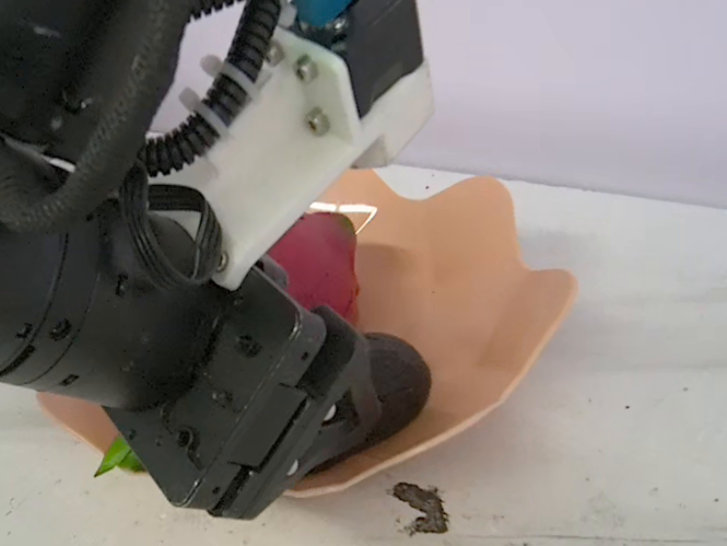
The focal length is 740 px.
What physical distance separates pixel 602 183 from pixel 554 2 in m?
0.118

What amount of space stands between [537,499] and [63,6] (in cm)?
27.9

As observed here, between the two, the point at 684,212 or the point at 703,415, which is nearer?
the point at 703,415

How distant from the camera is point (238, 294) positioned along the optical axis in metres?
0.211

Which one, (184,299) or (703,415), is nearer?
(184,299)

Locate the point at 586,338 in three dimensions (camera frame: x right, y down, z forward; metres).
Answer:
(0.108, 0.034, 0.420)

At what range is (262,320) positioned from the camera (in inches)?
8.09

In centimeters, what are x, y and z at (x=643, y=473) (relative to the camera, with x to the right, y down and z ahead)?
(11.3, 8.2, 34.7)

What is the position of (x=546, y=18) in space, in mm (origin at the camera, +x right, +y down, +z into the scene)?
(107, -149, 538)

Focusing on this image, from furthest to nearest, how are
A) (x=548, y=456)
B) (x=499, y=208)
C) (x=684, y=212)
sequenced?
(x=684, y=212) → (x=499, y=208) → (x=548, y=456)

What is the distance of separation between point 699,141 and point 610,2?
0.317 ft

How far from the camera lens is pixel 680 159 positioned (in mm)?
539

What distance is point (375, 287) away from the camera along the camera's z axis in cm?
43.5

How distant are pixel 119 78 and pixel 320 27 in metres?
0.082

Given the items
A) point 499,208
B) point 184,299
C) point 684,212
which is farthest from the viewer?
point 684,212

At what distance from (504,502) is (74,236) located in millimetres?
234

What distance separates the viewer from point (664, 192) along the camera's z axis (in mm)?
553

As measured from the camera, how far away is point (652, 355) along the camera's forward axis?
1.332 feet

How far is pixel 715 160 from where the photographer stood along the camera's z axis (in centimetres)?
53.0

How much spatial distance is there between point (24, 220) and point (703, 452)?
30.9 cm

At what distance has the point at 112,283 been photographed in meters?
0.178

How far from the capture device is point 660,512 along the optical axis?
0.329 meters
